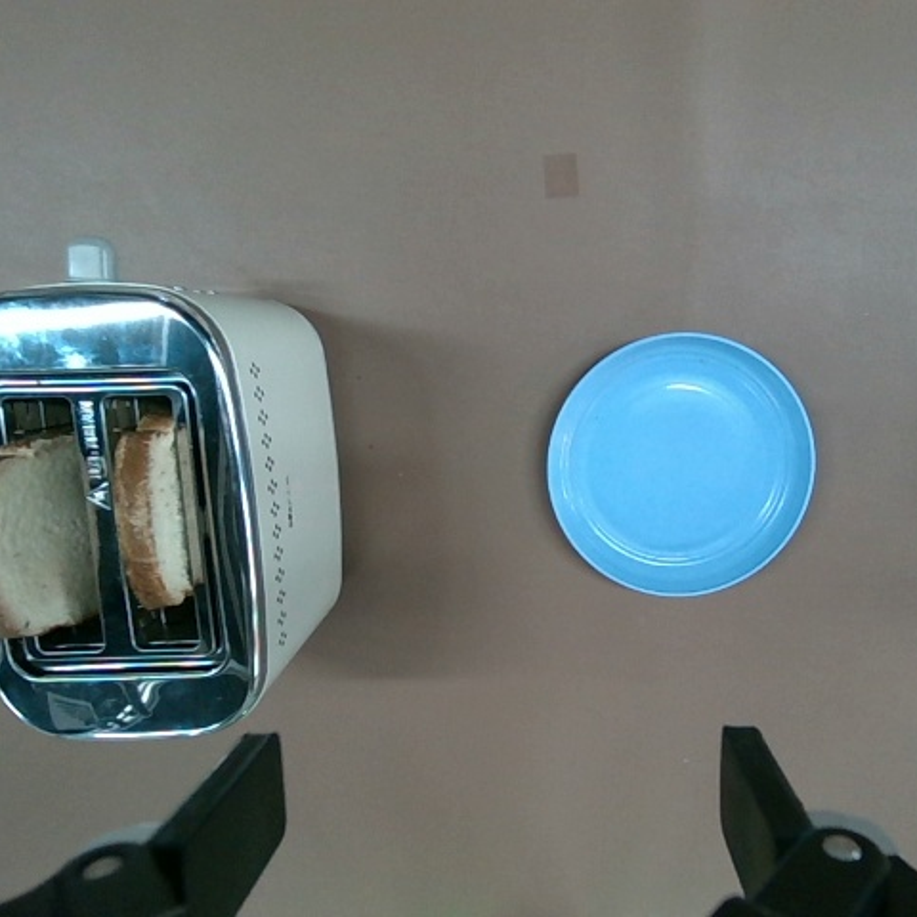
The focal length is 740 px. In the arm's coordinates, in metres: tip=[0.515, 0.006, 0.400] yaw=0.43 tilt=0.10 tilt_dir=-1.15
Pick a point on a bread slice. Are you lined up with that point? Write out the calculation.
Bread slice: pixel (20, 553)
Spot straight below the gripper: (541, 445)
Error right in the image ≈ -0.259 m
Error up in the image ≈ -0.015 m
Image right, in the arm's axes = (cos(yaw), sin(yaw)) = (cos(0.43), sin(0.43)) = (0.909, 0.417)
Image up, in the arm's axes = (-sin(yaw), cos(yaw)) = (-0.417, 0.909)
Move = error right × image right + error up × image up = -0.259 × (0.909, 0.417) + (-0.015) × (-0.417, 0.909) = (-0.229, -0.122) m
Target = tip + move = (0.515, 0.006) + (-0.229, -0.122) = (0.286, -0.116) m
Distance to move = √((-0.229)² + (-0.122)²) = 0.259 m
Lined up (within 0.02 m)? 0.259 ≥ 0.02, so no
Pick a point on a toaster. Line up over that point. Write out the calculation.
Toaster: pixel (83, 354)
Spot straight below the gripper: (541, 445)
Error right in the image ≈ -0.225 m
Error up in the image ≈ 0.082 m
Image right, in the arm's axes = (cos(yaw), sin(yaw)) = (cos(0.43), sin(0.43)) = (0.909, 0.417)
Image up, in the arm's axes = (-sin(yaw), cos(yaw)) = (-0.417, 0.909)
Move = error right × image right + error up × image up = -0.225 × (0.909, 0.417) + 0.082 × (-0.417, 0.909) = (-0.239, -0.019) m
Target = tip + move = (0.515, 0.006) + (-0.239, -0.019) = (0.276, -0.013) m
Distance to move = √((-0.239)² + (-0.019)²) = 0.240 m
Lined up before moving (within 0.02 m)? 0.240 ≥ 0.02, so no
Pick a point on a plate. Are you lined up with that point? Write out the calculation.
Plate: pixel (682, 447)
Spot straight below the gripper: (541, 445)
Error right in the image ≈ 0.107 m
Error up in the image ≈ -0.003 m
Image right, in the arm's axes = (cos(yaw), sin(yaw)) = (cos(0.43), sin(0.43)) = (0.909, 0.417)
Image up, in the arm's axes = (-sin(yaw), cos(yaw)) = (-0.417, 0.909)
Move = error right × image right + error up × image up = 0.107 × (0.909, 0.417) + (-0.003) × (-0.417, 0.909) = (0.099, 0.042) m
Target = tip + move = (0.515, 0.006) + (0.099, 0.042) = (0.614, 0.048) m
Distance to move = √(0.099² + 0.042²) = 0.108 m
Lined up (within 0.02 m)? 0.108 ≥ 0.02, so no
